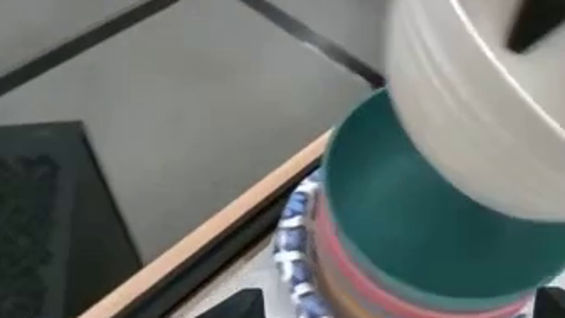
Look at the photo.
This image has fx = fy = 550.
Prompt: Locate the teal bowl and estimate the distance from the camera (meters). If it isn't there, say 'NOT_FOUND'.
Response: (454,241), 0.295 m

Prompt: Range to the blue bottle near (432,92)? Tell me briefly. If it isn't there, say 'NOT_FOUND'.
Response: NOT_FOUND

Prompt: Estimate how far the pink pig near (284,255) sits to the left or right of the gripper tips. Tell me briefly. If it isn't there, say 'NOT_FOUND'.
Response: NOT_FOUND

